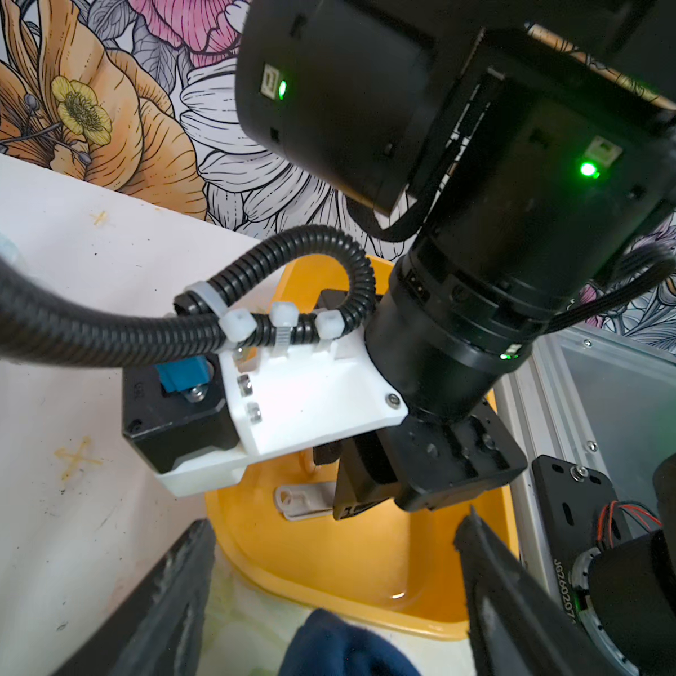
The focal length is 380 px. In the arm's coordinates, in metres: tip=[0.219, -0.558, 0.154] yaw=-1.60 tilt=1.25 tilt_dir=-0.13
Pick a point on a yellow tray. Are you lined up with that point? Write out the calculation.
Yellow tray: pixel (373, 566)
Going straight down, the gripper lands at: (259, 635)
Gap right in the image ≈ 0.063 m
Gap up in the image ≈ 0.033 m
Image right, in the arm's axes = (cos(yaw), sin(yaw)) = (cos(-1.60), sin(-1.60)) = (-0.029, -1.000)
Image up, in the arm's axes = (-sin(yaw), cos(yaw)) = (1.000, -0.029)
Move = gap right × image right + gap up × image up = 0.063 × (-0.029, -1.000) + 0.033 × (1.000, -0.029) = (0.031, -0.064) m
Target = tip + move = (0.219, -0.558) + (0.031, -0.064) = (0.250, -0.622) m
Distance to move = √(0.031² + (-0.064)²) = 0.071 m
Lined up (within 0.02 m)? 0.071 ≥ 0.02, so no
